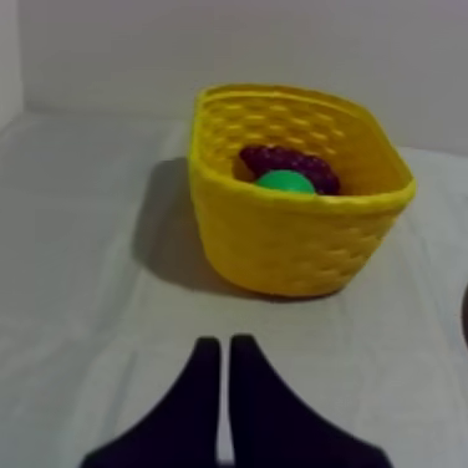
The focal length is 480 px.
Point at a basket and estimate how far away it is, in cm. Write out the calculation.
Location: (290, 243)
Endpoints: (190, 179), (405, 206)
Apparent size = sqrt((405 - 190)^2 + (206 - 179)^2) = 217 px
Physical size ≈ 16.2 cm
Depth = focal length * physical size / apparent size = 480 * 16.2 / 217 = 35.8 cm
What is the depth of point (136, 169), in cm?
55.8
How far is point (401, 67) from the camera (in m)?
0.594
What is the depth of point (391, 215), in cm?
34.3
